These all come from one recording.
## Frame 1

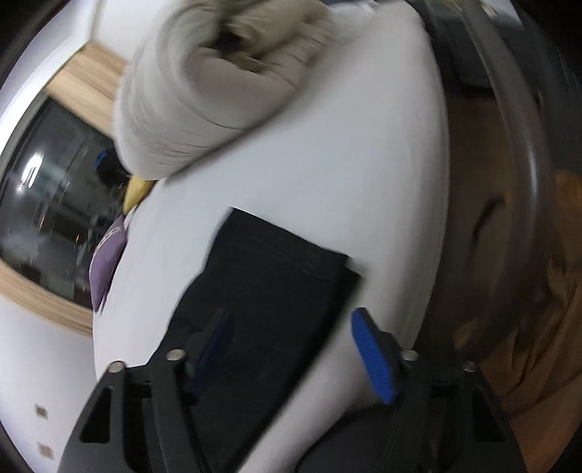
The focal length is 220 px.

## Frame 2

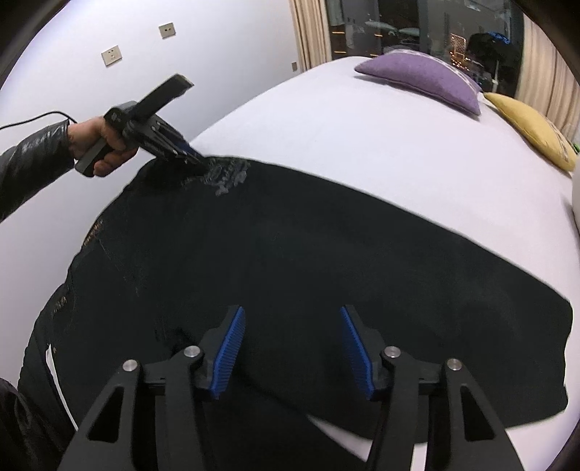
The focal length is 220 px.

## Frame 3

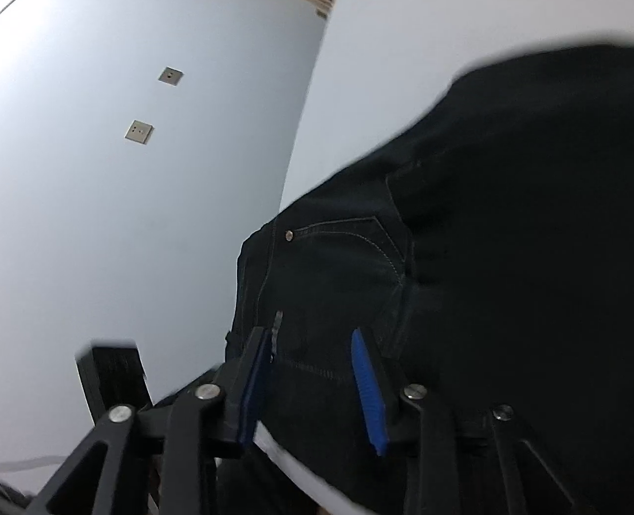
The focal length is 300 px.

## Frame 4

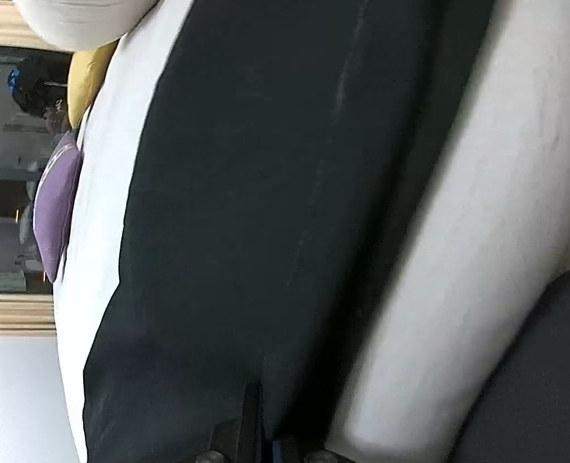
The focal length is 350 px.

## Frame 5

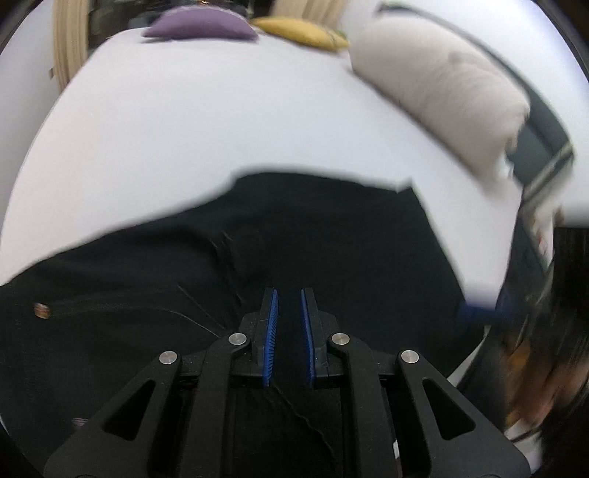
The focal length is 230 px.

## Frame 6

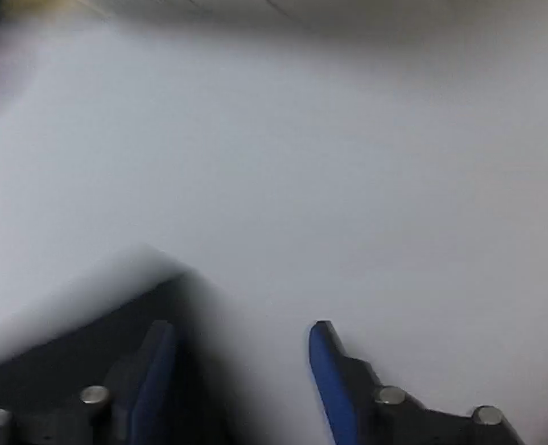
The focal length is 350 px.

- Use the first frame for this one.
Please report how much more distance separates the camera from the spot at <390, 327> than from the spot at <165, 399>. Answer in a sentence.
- The range offset of the spot at <390, 327> beyond the spot at <165, 399> is 106 mm.
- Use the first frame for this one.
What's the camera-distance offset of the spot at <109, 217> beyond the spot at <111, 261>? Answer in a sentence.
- From the viewpoint, the spot at <109, 217> is farther than the spot at <111, 261> by approximately 1625 mm.
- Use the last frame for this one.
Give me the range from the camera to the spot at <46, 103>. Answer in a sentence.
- The spot at <46, 103> has a depth from the camera of 445 mm.
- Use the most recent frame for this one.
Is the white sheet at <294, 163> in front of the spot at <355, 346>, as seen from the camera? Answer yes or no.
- no
